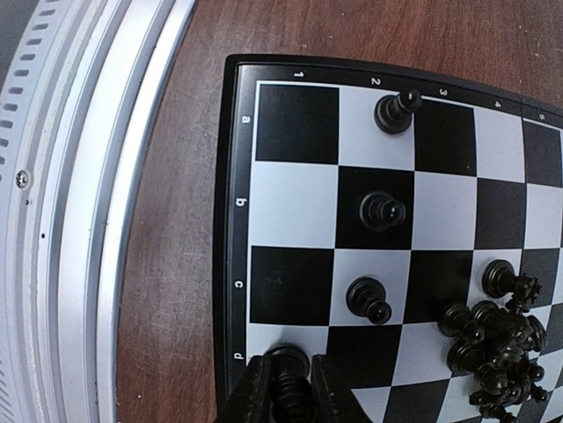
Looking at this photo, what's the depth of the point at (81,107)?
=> About 13 centimeters from the camera.
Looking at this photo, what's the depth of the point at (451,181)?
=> About 11 centimeters from the camera.
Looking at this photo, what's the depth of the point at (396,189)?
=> About 11 centimeters from the camera.
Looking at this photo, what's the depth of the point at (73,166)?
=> About 13 centimeters from the camera.
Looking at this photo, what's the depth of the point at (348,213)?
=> About 11 centimeters from the camera.
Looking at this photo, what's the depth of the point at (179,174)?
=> About 13 centimeters from the camera.
